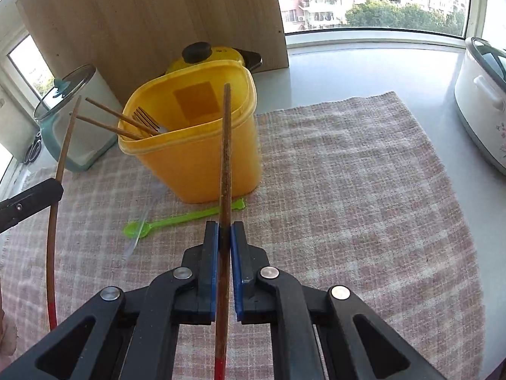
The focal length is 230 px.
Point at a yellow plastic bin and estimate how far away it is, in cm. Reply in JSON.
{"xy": [183, 100], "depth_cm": 29.6}
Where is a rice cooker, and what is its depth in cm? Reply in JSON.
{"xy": [90, 141], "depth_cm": 40.8}
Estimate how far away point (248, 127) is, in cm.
21.1
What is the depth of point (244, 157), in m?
0.24
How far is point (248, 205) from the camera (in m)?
0.29
